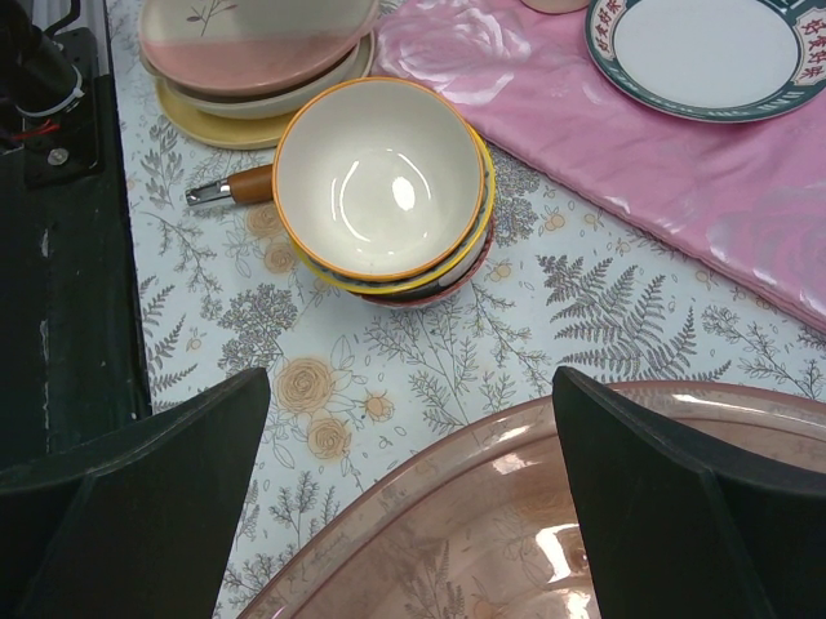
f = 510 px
### Using clock directions with 12 straight ahead, is the white blue-rimmed plate at column 715, row 61 nearer 9 o'clock or 3 o'clock for someone behind the camera facing the same way?
3 o'clock

### Which vertical line of a 3x3 composition grid lies farther from the cream-and-pink plate at column 239, row 48: left or right?
right

